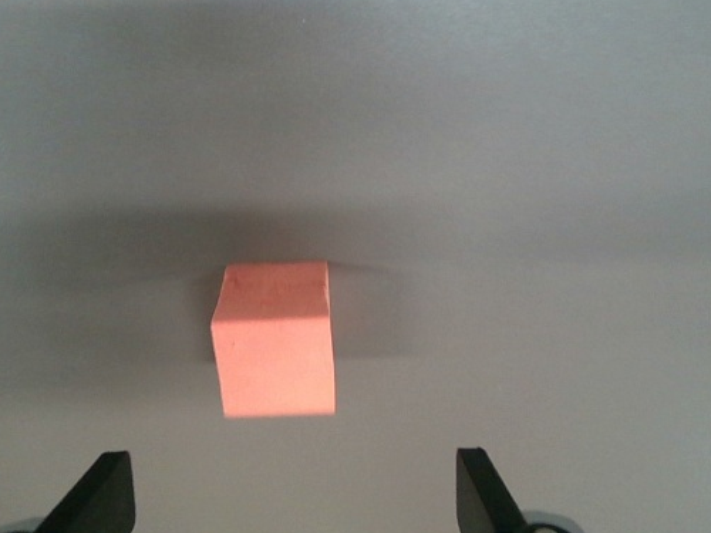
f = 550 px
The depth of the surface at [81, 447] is 395 mm.
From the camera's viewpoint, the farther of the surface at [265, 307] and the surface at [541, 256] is the surface at [541, 256].
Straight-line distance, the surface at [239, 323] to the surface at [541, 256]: 185 mm.
